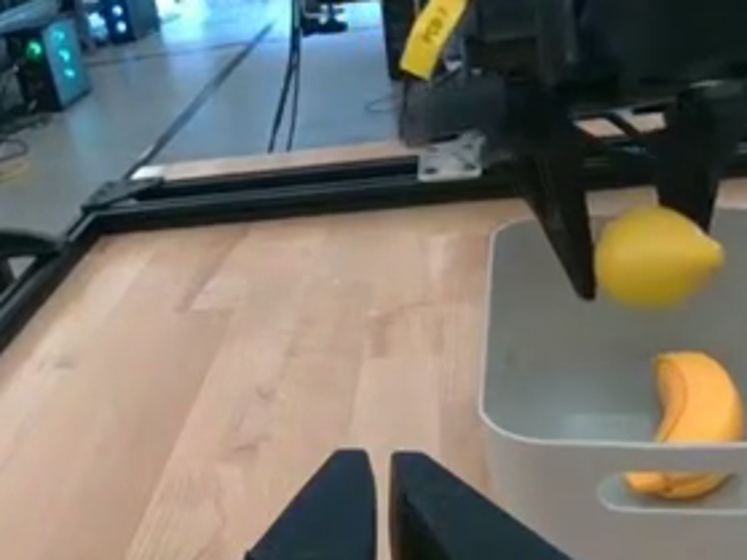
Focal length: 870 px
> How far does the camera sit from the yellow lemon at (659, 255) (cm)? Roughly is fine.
around 35 cm
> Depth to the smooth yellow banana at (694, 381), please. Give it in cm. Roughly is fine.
around 38 cm
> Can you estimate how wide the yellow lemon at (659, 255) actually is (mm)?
around 44 mm
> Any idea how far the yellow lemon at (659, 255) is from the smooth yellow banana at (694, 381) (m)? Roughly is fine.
around 0.07 m
